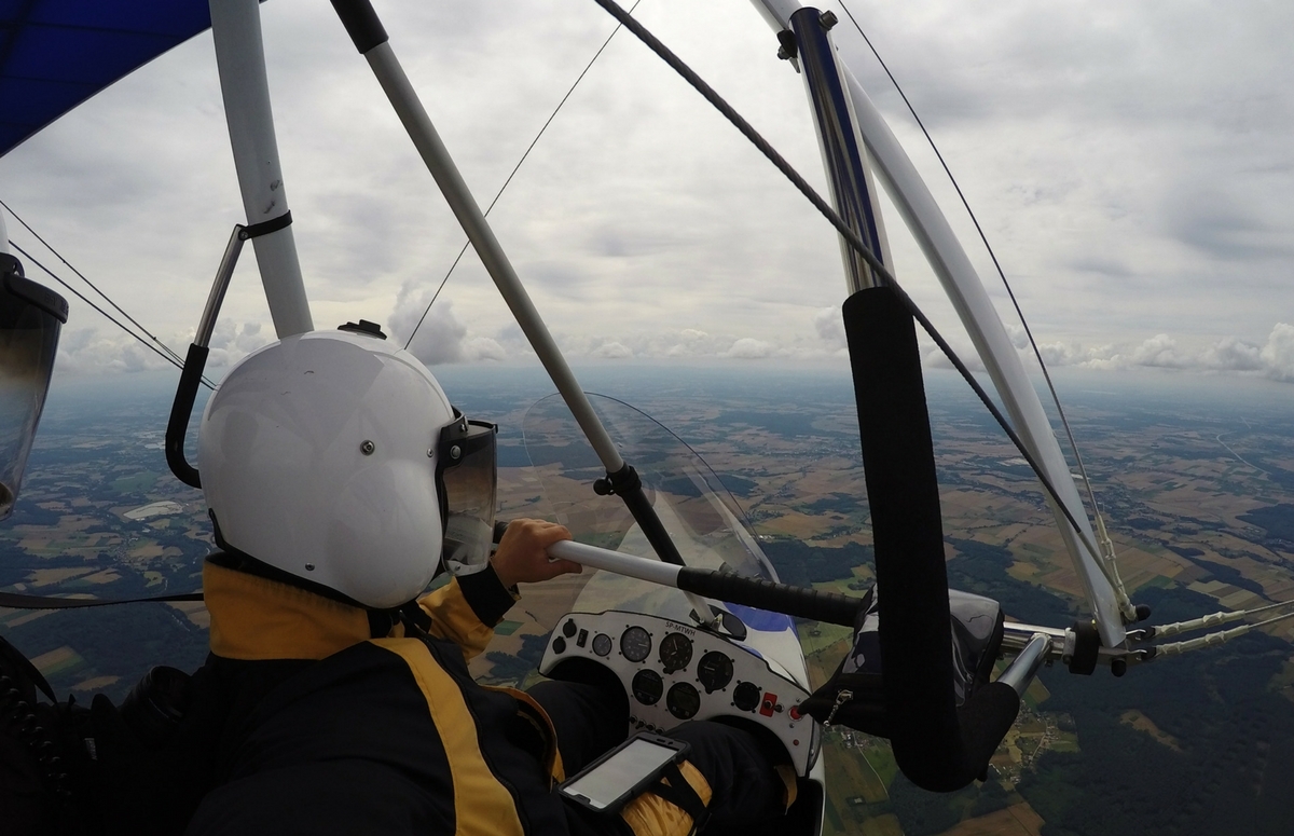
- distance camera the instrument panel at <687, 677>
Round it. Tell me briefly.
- The instrument panel at <687, 677> sits 52 inches from the camera.
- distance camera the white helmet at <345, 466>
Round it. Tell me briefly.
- The white helmet at <345, 466> sits 33 inches from the camera.
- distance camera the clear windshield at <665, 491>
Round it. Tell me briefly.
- The clear windshield at <665, 491> sits 58 inches from the camera.
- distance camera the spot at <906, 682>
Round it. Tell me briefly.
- The spot at <906, 682> sits 24 inches from the camera.
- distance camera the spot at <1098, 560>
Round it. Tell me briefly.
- The spot at <1098, 560> sits 45 inches from the camera.
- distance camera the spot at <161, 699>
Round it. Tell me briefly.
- The spot at <161, 699> sits 32 inches from the camera.
